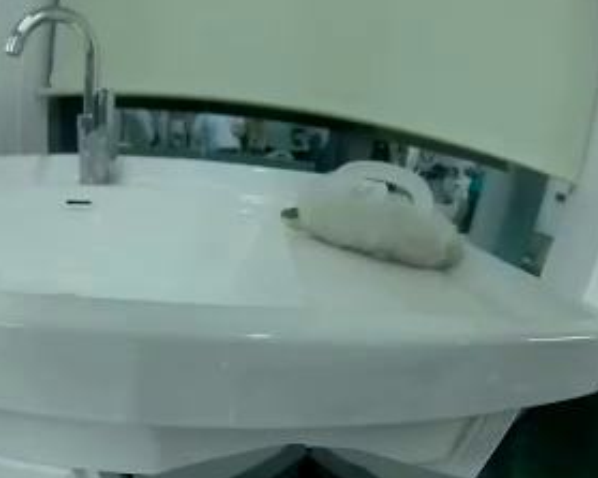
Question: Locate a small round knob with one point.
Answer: I can't spot any small round knob.

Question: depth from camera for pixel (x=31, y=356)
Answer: Approximately 9.9 centimeters.

